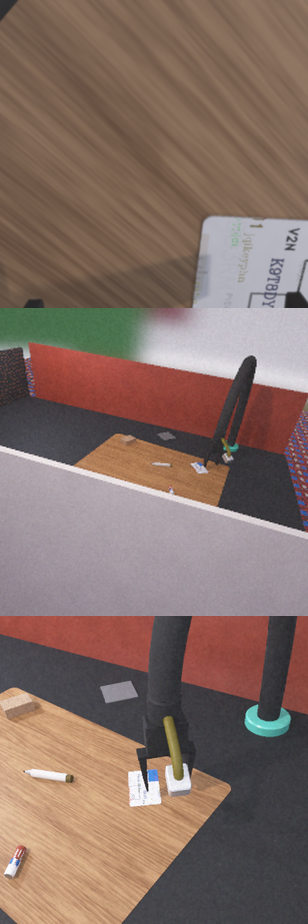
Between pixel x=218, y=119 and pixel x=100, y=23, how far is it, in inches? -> 1.7
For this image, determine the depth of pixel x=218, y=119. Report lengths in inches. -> 4.5
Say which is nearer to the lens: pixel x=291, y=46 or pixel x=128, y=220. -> pixel x=291, y=46
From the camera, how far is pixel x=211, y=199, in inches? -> 4.8
